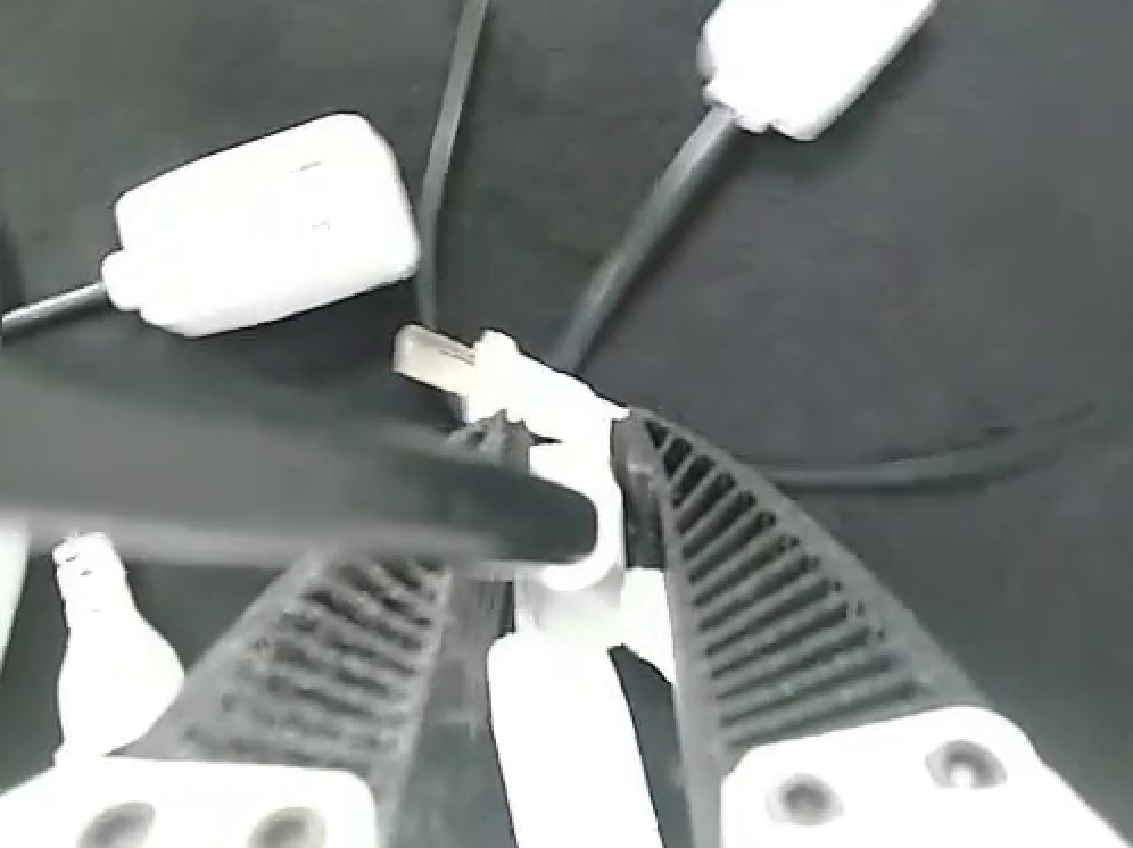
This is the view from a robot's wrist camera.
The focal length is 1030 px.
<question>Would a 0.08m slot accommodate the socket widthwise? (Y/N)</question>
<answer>Y</answer>
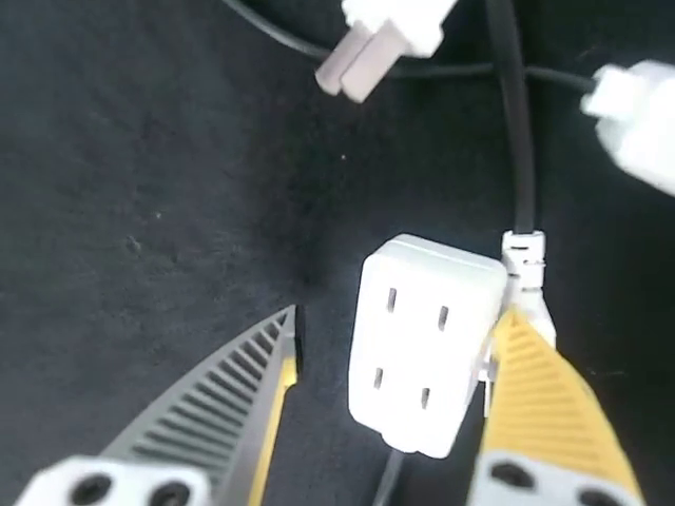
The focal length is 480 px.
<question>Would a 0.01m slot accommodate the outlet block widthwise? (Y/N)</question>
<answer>N</answer>
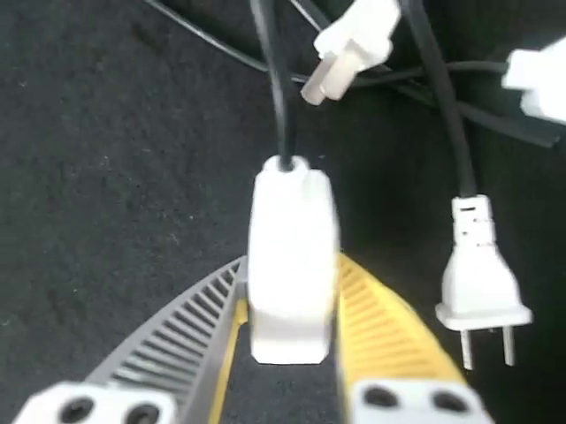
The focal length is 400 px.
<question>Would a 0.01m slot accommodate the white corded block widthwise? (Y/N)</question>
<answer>N</answer>
